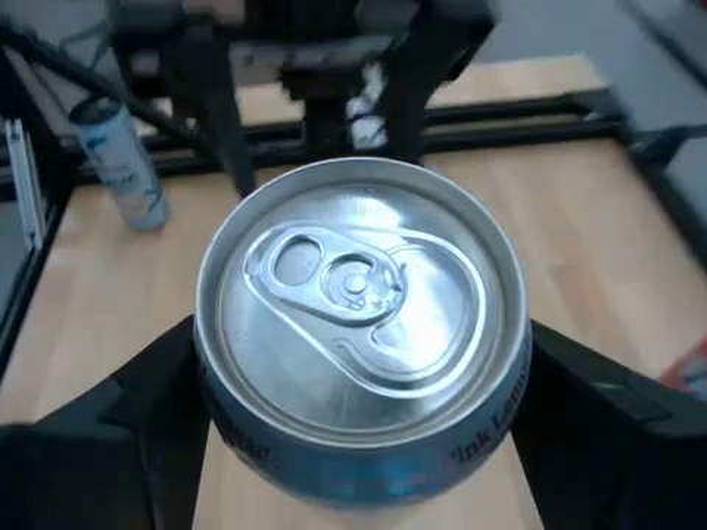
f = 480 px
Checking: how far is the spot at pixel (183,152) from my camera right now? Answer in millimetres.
627
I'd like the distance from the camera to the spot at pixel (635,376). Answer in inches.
3
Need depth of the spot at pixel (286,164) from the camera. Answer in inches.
25
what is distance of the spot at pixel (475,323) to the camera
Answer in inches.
3
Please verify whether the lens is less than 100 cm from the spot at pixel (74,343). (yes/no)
yes
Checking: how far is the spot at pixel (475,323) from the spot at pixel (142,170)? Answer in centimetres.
50
